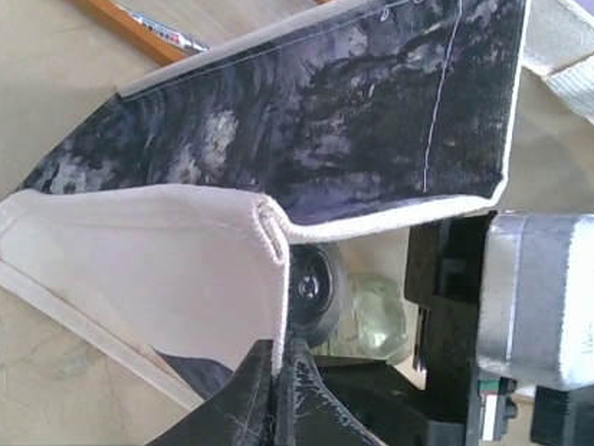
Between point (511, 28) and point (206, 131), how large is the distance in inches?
6.70

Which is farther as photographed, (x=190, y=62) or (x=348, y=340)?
(x=348, y=340)

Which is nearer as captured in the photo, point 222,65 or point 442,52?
point 442,52

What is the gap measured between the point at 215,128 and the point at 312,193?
0.312 feet

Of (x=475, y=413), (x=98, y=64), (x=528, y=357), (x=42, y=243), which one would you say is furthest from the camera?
(x=98, y=64)

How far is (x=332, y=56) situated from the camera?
0.224m

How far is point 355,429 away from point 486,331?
0.227ft

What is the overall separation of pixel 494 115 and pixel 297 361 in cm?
9.2

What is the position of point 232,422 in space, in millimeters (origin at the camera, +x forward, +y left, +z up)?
(87, 10, -32)

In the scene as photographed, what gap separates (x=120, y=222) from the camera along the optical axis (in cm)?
21.5

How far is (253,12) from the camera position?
19.62 inches

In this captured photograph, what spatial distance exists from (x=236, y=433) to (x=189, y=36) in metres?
0.408

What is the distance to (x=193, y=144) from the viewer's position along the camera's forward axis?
0.990 feet

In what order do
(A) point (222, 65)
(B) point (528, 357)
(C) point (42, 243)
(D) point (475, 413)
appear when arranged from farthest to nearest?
(C) point (42, 243) > (A) point (222, 65) > (D) point (475, 413) > (B) point (528, 357)

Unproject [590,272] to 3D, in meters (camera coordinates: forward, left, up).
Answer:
(0.128, -0.069, -0.012)

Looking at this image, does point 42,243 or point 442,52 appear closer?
point 442,52

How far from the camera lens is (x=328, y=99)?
22.2cm

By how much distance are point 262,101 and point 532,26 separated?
0.386ft

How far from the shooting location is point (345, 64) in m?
0.218

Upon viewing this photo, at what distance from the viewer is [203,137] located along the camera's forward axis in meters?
0.294

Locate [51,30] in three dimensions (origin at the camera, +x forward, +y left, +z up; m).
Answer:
(0.383, 0.164, 0.128)

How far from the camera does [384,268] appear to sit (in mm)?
384

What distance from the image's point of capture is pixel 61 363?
33.8 cm
